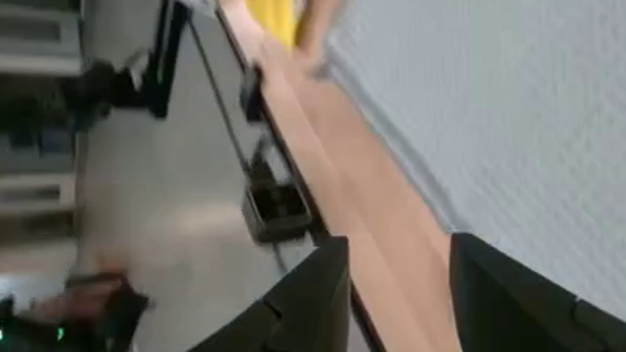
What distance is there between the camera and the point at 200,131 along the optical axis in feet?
10.92

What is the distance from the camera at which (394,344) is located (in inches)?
13.37

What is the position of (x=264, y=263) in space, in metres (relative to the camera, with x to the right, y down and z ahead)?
(-0.241, 0.438, 2.594)

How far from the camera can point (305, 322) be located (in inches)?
2.66

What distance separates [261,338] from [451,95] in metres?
0.24

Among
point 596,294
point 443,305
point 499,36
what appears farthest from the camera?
point 443,305

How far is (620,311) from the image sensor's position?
0.20 meters

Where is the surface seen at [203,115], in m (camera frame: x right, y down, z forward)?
(-0.688, -0.382, 3.262)

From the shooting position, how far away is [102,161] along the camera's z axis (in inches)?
220.08

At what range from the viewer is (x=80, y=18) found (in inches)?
222.54

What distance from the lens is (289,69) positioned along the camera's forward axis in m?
0.46

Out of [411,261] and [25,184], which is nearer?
[411,261]

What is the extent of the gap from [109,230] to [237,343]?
5.95m

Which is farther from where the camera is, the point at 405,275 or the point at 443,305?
the point at 405,275

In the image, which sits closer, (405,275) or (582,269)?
(582,269)

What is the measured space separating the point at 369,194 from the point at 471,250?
0.26 meters

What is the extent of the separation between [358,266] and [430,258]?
0.268 feet

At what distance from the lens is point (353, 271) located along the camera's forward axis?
0.38m

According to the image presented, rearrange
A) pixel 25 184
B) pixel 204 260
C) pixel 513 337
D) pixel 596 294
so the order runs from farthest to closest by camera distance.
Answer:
1. pixel 25 184
2. pixel 204 260
3. pixel 596 294
4. pixel 513 337

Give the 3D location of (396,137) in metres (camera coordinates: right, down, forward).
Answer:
(0.054, -0.025, 0.326)

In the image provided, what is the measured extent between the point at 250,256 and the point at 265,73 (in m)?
2.31

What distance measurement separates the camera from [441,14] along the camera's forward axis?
11.16 inches

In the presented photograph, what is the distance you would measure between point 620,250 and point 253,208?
270 mm
